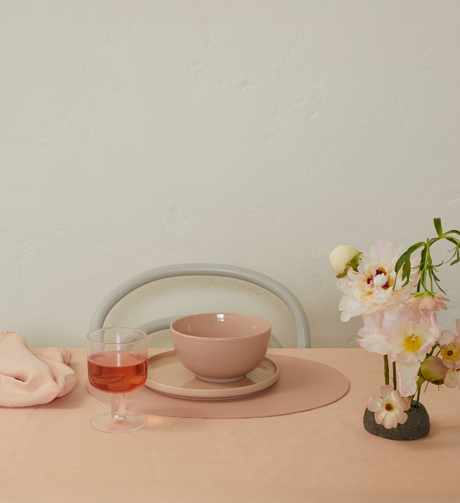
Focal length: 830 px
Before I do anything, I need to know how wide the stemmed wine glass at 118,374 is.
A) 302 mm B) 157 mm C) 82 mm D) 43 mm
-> C
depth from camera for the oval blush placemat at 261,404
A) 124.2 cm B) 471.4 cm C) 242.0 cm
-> A
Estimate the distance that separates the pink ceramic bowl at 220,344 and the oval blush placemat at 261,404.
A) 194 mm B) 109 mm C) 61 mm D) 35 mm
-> B
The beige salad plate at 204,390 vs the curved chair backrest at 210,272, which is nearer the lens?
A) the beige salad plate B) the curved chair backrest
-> A
